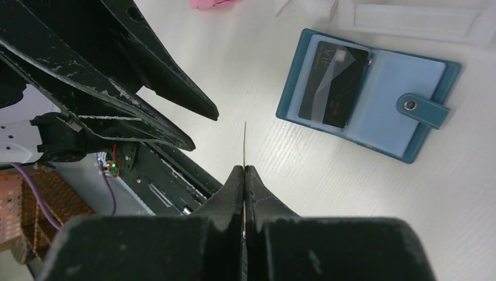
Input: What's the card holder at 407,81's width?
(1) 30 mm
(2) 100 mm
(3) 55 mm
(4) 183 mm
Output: (2)
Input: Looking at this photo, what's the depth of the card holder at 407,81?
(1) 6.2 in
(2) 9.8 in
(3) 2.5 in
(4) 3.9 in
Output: (2)
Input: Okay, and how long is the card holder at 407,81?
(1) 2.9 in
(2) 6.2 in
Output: (2)
